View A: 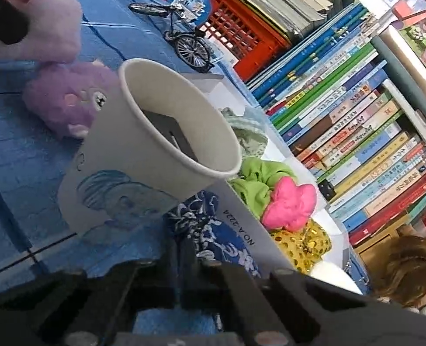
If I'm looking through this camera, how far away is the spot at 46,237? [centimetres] 15.5
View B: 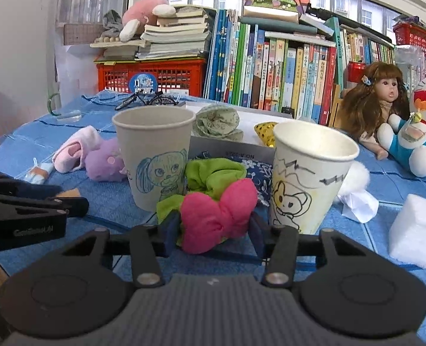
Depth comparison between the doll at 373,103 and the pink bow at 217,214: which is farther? doll
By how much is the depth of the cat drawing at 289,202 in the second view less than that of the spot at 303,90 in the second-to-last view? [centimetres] 38.1
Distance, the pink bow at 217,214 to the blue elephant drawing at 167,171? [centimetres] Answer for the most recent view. 7.8
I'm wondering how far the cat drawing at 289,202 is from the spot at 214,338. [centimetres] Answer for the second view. 14.8
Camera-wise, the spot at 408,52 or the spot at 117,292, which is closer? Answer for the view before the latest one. spot at 117,292
